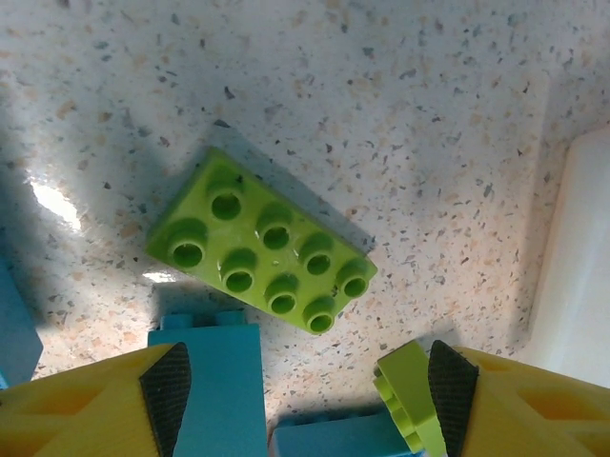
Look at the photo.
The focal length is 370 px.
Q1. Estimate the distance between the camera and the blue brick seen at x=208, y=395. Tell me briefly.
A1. It's 102 mm away.

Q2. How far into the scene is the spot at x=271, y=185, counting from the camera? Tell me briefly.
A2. The depth is 105 mm.

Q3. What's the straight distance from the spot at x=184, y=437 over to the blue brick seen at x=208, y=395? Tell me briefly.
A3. That's roughly 11 mm.

